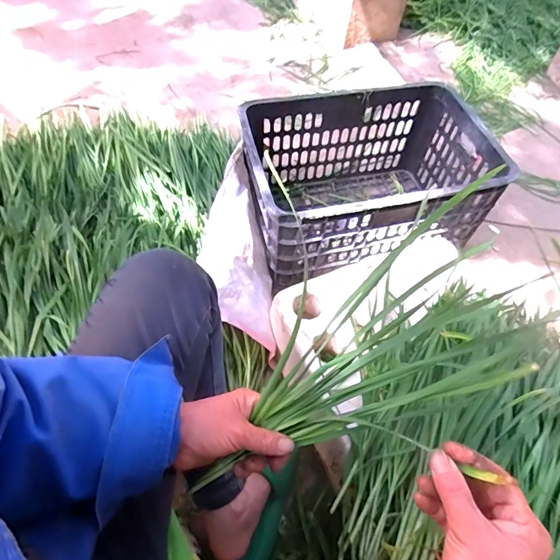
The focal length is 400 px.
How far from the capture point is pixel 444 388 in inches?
14.80

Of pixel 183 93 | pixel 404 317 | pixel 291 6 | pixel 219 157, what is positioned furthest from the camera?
pixel 291 6

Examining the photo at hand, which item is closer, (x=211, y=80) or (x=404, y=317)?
(x=404, y=317)

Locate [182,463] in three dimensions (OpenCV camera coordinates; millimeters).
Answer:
(-89, 166, 367)

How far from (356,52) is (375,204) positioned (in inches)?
39.35

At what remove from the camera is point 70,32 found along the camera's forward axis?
1410 millimetres

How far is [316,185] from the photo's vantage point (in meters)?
1.06

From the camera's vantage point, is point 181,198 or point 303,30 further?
point 303,30

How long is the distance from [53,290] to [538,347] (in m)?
0.76

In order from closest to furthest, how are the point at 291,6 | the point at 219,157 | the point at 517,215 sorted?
the point at 219,157 < the point at 517,215 < the point at 291,6

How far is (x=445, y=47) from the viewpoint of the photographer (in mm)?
1468

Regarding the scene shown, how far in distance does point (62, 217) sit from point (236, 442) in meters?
0.62

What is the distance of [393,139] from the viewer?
101.1cm

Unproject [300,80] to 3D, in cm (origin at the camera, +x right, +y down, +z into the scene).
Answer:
(7.0, -67.0, 136.1)

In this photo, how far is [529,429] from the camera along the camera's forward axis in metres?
0.48

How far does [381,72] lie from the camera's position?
1.37 meters

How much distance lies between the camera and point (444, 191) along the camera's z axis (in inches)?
28.40

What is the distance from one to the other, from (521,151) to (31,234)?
1.27 m

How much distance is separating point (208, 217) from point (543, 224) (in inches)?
32.31

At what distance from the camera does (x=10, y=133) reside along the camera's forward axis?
2.784 ft

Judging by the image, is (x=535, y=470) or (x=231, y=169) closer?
(x=535, y=470)

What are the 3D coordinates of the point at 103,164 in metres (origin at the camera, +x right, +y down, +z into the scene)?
(-0.365, -0.238, 0.834)

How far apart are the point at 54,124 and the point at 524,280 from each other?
3.648 ft
